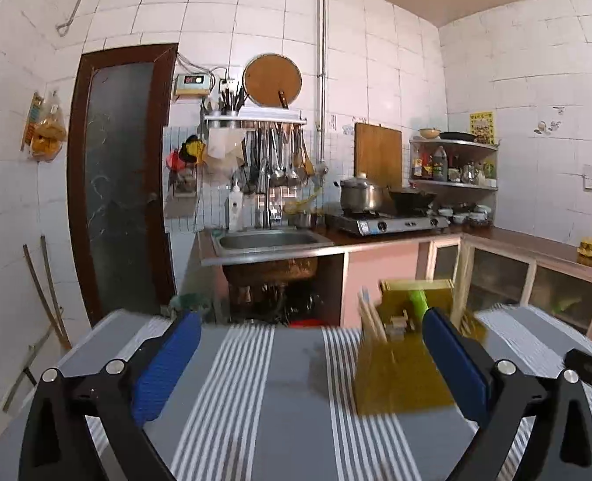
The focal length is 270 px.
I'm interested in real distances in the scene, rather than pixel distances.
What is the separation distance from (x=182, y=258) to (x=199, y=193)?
39.0 centimetres

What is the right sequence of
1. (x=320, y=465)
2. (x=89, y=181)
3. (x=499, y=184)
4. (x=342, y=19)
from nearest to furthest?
(x=320, y=465)
(x=89, y=181)
(x=342, y=19)
(x=499, y=184)

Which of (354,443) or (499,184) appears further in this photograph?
(499,184)

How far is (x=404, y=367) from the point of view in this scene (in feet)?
0.86

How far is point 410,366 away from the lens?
263mm

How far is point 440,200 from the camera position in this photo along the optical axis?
6.872 ft

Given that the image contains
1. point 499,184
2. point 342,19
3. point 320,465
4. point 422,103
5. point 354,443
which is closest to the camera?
point 320,465

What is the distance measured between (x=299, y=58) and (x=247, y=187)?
3.024 feet

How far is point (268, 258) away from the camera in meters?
1.03

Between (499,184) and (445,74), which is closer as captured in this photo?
(499,184)

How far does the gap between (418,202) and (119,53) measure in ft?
6.74

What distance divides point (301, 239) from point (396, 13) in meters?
2.18

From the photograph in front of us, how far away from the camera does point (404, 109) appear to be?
1840 mm

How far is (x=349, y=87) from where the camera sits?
5.364 ft

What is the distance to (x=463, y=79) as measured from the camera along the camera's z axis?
1.75 meters

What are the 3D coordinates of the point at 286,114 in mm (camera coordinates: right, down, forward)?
(-62, -738, 1477)

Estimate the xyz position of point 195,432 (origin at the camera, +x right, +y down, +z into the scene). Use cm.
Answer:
(-12.4, 23.2, 25.1)

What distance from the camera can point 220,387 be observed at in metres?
0.34

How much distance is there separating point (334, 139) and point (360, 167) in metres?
0.27

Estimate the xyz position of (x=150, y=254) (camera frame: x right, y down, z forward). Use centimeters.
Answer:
(-85.5, 8.6, 142.4)

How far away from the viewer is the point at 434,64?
1873mm

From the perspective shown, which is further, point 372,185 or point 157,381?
point 372,185

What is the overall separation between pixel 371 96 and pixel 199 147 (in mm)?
1285
